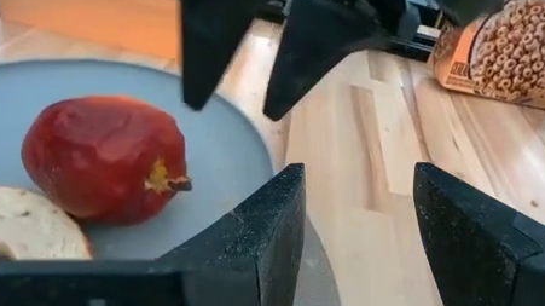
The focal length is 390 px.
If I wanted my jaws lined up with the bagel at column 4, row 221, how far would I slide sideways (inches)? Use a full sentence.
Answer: For the fingers to line up with the bagel at column 4, row 221, the hand should shift 7.0 in to the left.
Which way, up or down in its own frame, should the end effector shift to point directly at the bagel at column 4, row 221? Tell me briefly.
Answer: It's down.
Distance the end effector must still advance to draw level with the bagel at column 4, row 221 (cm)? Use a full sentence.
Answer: The bagel at column 4, row 221 lies ahead of the gripper tips, along the gripper axis, by 7.2 cm.
